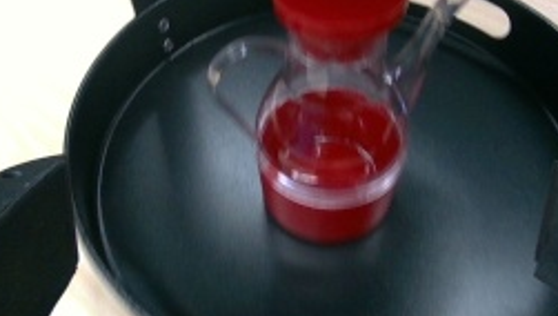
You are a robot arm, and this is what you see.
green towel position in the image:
No green towel in view
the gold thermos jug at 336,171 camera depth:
Not in frame
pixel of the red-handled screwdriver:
Not in the image
red-lidded jug position in the image:
334,134
farther of point 423,299 and point 198,81:
Point 198,81
